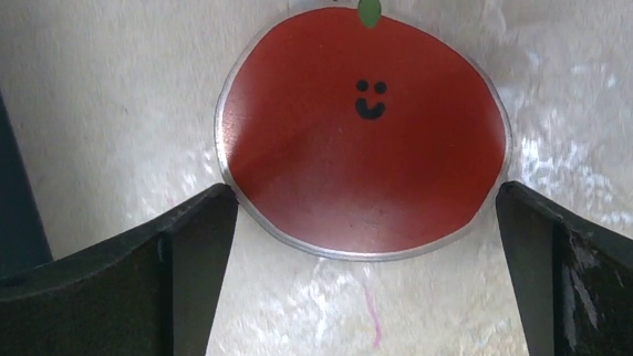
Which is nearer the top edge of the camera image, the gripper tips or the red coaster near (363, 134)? The red coaster near (363, 134) is nearer the top of the camera image than the gripper tips.
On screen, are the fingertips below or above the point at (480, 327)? The fingertips appear above the point at (480, 327) in the 2D image.
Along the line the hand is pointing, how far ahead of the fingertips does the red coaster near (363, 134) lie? Looking down the gripper's axis, the fingertips are behind the red coaster near (363, 134) by 0.005 meters.
